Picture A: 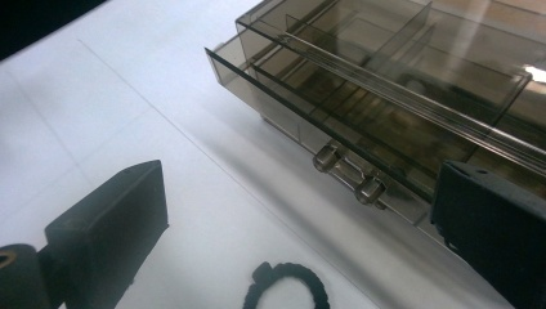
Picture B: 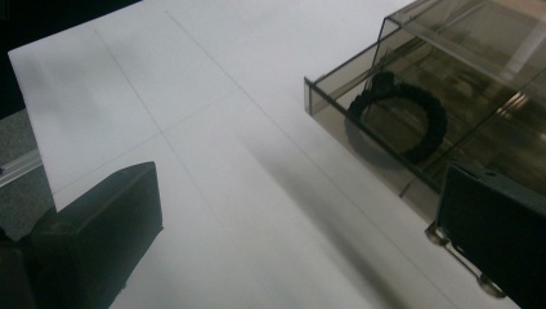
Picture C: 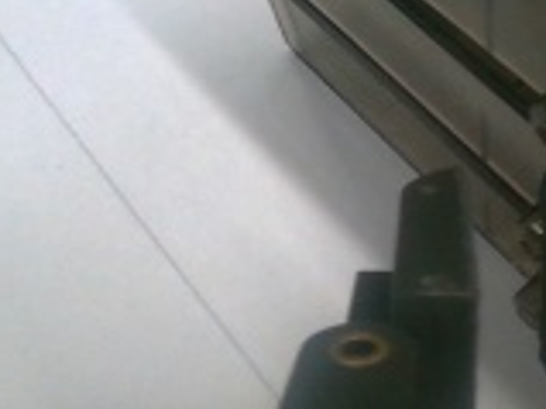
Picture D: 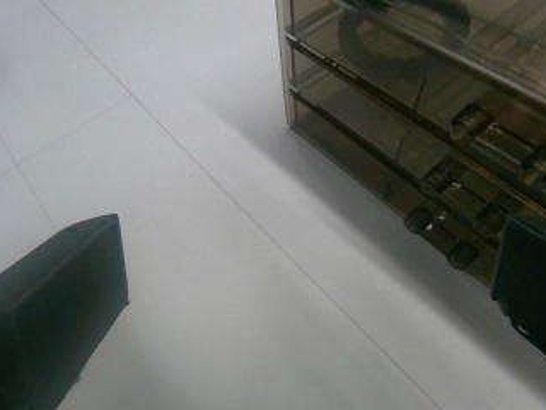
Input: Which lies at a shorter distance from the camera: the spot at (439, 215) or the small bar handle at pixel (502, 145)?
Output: Pretty sure it's the small bar handle at pixel (502, 145).
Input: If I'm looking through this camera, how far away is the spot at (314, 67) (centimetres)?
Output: The depth is 18.1 cm.
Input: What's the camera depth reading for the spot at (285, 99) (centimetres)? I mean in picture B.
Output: Looks like 28.1 cm.
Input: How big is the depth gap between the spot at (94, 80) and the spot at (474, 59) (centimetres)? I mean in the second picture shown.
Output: The spot at (94, 80) is farther by 17.0 cm.
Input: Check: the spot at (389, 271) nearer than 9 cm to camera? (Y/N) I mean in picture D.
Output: N
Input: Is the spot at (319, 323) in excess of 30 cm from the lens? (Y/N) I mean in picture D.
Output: N
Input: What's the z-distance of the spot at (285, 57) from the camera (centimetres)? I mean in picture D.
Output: The spot at (285, 57) sits about 19.3 cm away.
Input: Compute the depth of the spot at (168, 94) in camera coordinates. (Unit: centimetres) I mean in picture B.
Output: Roughly 29.7 cm.
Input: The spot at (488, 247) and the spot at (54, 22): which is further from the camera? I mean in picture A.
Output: The spot at (54, 22) is farther.
